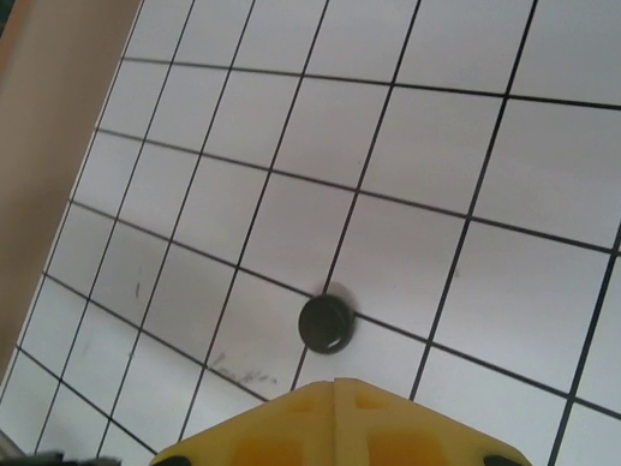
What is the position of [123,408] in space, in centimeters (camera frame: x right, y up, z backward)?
(-19.8, -18.6, -50.4)

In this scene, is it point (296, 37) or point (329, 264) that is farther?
point (296, 37)

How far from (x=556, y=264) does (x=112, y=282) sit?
463 millimetres

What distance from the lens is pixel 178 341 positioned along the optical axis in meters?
0.484

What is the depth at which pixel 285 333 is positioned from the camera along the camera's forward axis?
42.3 cm

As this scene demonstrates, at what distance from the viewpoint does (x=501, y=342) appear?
0.332 metres

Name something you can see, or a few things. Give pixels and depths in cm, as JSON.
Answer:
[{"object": "black round case", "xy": [327, 323], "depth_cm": 38.6}]

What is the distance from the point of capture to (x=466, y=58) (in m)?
0.387

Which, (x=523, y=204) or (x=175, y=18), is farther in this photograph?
(x=175, y=18)

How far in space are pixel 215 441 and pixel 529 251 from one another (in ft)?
1.039

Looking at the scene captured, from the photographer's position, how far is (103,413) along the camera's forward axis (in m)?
0.520

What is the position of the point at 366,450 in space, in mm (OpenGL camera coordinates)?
(8, -30, -65)

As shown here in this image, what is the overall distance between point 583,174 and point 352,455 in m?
0.330

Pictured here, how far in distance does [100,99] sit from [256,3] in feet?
0.956

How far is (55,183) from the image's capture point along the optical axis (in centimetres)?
66.6

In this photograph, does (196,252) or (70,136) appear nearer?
(196,252)

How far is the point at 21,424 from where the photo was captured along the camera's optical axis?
58.6 centimetres

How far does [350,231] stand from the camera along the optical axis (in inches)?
16.18
